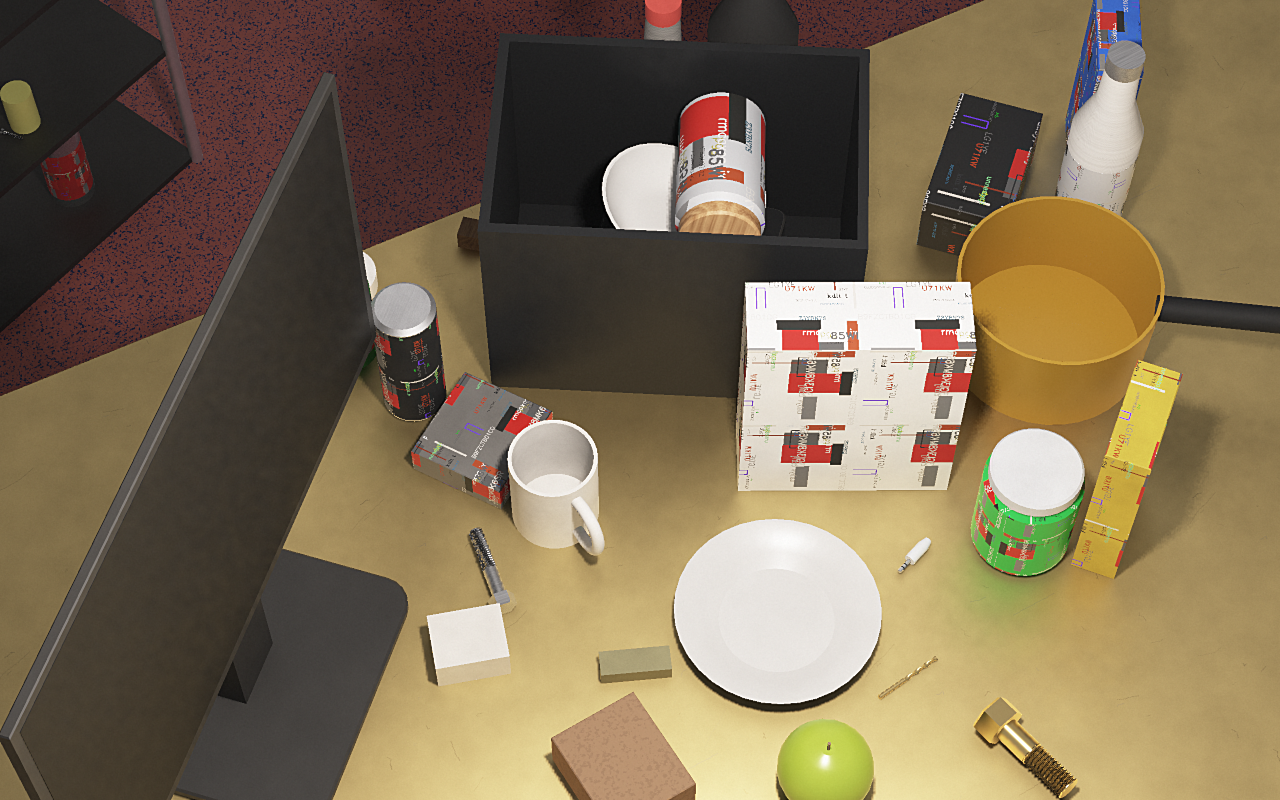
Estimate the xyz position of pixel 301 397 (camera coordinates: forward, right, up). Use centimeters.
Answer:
(179.8, -24.9, 0.2)

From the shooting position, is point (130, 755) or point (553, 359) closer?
point (130, 755)

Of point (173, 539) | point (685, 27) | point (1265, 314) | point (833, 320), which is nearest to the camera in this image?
point (173, 539)

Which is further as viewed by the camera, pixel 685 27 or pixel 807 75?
pixel 685 27

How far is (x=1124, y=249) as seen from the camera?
206.3 cm

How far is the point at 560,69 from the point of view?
2.009 m

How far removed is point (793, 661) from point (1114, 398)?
36.5cm

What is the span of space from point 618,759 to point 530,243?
15.76 inches

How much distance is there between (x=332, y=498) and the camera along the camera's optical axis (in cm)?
200.7

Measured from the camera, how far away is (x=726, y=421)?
204.8 centimetres

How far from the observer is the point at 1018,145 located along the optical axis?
83.65 inches

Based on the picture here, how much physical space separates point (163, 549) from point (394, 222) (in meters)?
1.700

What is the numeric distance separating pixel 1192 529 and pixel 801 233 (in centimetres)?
42.7

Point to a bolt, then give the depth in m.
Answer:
(491,572), 1.953 m

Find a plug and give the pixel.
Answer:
(915, 553)

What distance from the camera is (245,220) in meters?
3.256

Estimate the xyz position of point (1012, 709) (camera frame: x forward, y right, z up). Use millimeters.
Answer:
(1872, 285, -237)

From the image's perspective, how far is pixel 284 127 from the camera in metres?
3.341

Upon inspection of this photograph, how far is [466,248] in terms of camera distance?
7.031ft
